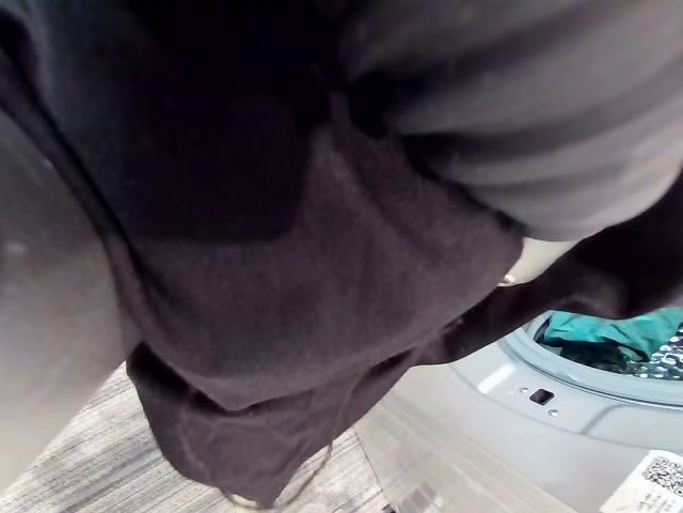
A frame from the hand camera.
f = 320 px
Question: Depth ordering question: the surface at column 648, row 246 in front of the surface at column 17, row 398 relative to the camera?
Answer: No

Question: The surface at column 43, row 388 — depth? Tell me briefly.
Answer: Looks like 5.4 cm.

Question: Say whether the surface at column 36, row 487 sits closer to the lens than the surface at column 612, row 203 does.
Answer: No

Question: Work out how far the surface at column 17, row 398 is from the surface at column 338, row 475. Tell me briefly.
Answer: Estimated: 76.5 cm.

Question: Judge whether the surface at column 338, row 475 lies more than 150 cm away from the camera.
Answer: No

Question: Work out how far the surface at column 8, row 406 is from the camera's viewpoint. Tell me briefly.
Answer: Looks like 5.0 cm.

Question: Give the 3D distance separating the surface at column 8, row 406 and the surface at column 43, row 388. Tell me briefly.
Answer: 0.5 cm

